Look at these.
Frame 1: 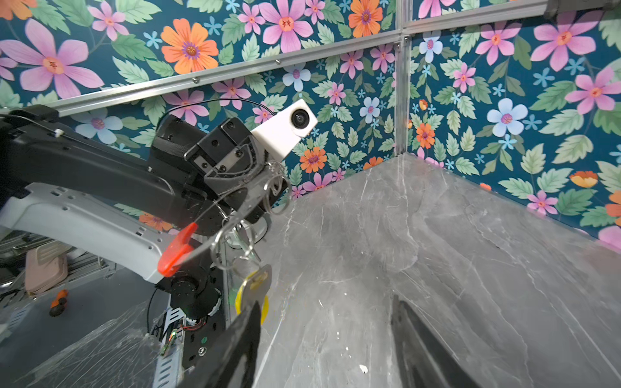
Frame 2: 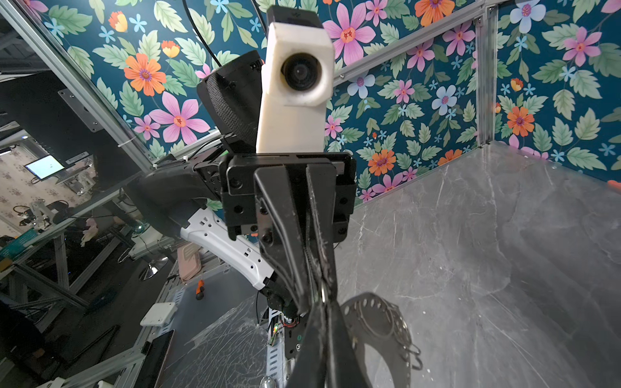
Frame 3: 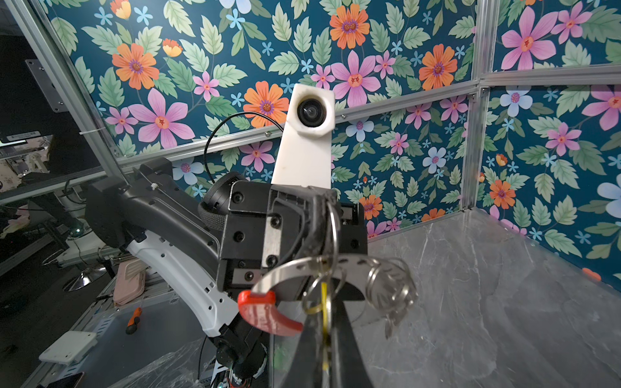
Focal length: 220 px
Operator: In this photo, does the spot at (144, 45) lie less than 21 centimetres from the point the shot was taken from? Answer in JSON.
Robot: {"value": false}
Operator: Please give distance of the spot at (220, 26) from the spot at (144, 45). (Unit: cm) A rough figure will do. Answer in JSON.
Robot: {"value_cm": 17}
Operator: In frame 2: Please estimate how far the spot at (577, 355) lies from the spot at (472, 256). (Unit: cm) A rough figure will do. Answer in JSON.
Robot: {"value_cm": 19}
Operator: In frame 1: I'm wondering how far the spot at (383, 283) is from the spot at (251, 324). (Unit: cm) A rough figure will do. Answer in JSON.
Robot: {"value_cm": 40}
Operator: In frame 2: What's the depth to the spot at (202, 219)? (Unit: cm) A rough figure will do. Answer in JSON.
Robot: {"value_cm": 43}
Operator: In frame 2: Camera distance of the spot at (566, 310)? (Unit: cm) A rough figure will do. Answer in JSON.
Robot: {"value_cm": 36}
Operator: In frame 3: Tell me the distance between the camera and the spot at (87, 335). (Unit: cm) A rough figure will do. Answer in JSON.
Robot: {"value_cm": 55}
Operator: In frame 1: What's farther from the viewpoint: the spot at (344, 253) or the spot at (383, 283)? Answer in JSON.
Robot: {"value": "spot at (344, 253)"}
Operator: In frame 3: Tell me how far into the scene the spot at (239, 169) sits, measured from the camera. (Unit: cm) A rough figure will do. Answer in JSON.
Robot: {"value_cm": 63}
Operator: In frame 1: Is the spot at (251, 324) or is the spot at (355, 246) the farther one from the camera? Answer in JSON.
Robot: {"value": "spot at (355, 246)"}
